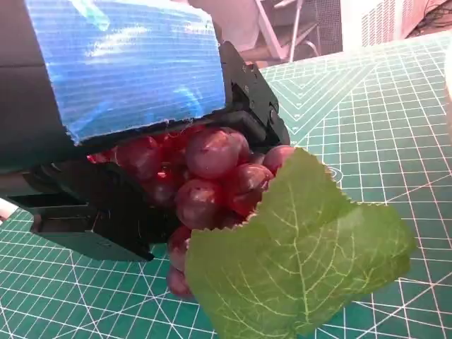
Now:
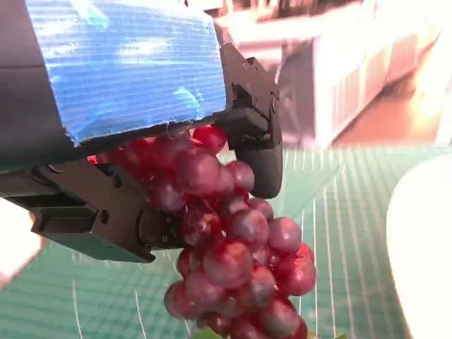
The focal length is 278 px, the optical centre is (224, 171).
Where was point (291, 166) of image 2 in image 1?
[310, 77]
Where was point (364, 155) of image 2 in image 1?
[401, 53]
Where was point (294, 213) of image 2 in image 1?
[313, 119]
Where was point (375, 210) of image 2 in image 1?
[418, 102]
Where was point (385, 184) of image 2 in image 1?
[432, 75]
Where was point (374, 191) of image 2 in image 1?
[417, 84]
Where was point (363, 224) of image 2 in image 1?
[403, 118]
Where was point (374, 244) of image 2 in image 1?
[419, 136]
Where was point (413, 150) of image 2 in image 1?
out of view
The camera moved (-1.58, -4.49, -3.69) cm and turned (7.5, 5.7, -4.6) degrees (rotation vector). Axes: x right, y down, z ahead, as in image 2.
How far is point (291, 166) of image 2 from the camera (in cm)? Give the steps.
Match in image 1: (310, 77)
Lens distortion: small
Without the rotation = (310, 77) rotated by (-7.5, -5.7, 4.6) degrees = (284, 124)
Disparity in y = 124 − 166 = -42 px
Pixels from centre = 124 − 171 = -47 px
Depth = (focal length × move down − pixels from centre × move ahead) / disparity = (278 × (-4.49) − (-47) × (-3.69)) / (-42) = (-1248.22 − 173.43) / (-42) = -1421.65 / (-42) = 33.8 cm
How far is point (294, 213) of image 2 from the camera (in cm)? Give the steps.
Match in image 1: (313, 119)
Lens distortion: small
Without the rotation = (313, 119) rotated by (-7.5, -5.7, 4.6) degrees = (285, 163)
Disparity in y = 163 − 213 = -50 px
Pixels from centre = 163 − 171 = -8 px
Depth = (focal length × move down − pixels from centre × move ahead) / disparity = (278 × (-4.49) − (-8) × (-3.69)) / (-50) = (-1248.22 − 29.52) / (-50) = -1277.74 / (-50) = 25.6 cm
